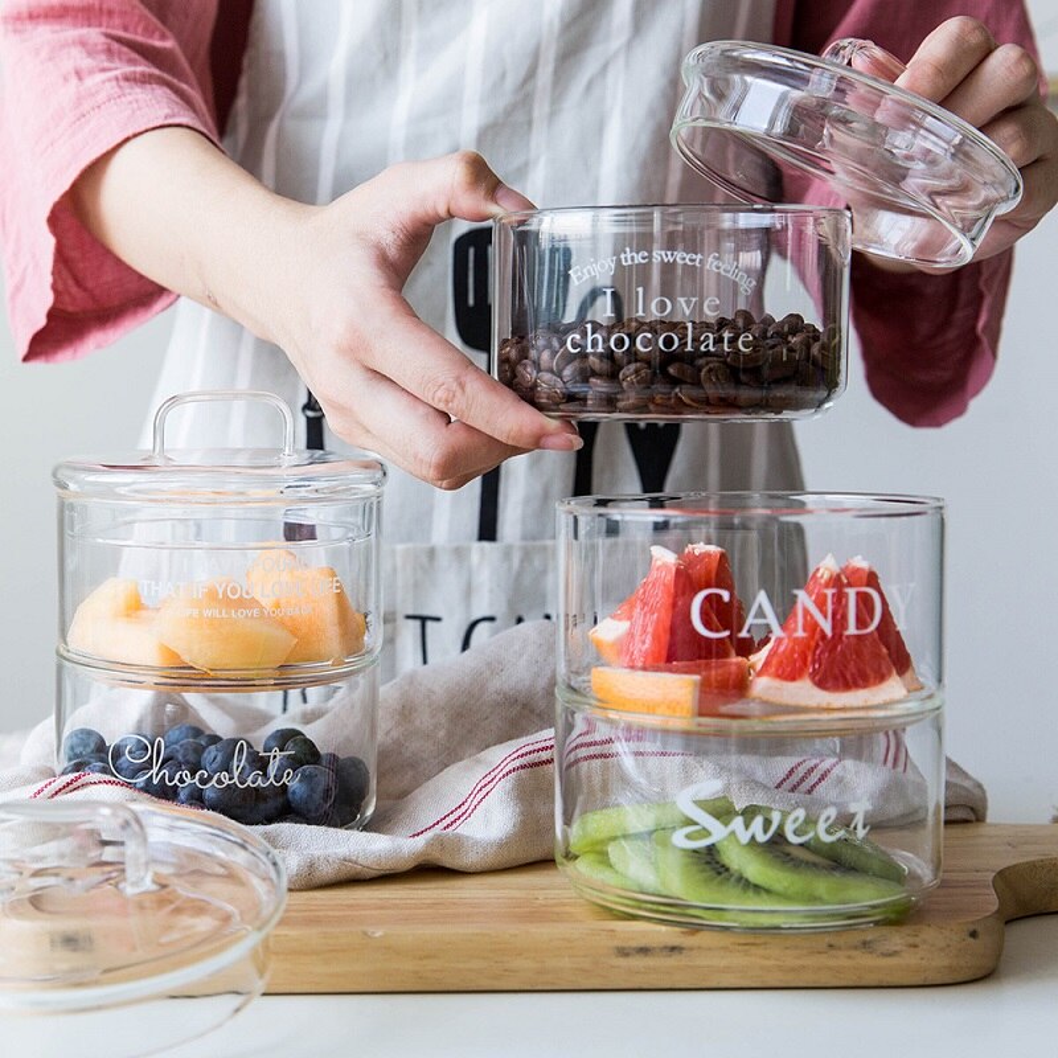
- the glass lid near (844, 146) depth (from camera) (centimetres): 70.3
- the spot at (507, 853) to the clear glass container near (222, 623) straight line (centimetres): 11.5
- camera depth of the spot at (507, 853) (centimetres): 72.6
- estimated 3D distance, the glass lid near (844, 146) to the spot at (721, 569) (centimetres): 14.0
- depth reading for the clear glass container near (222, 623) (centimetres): 73.3
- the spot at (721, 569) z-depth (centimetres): 66.1
